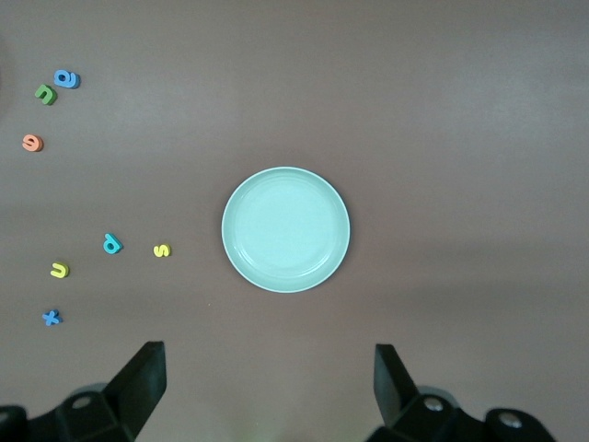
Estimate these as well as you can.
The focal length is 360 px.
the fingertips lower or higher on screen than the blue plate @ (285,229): lower
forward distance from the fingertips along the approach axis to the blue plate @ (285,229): 16.1 inches
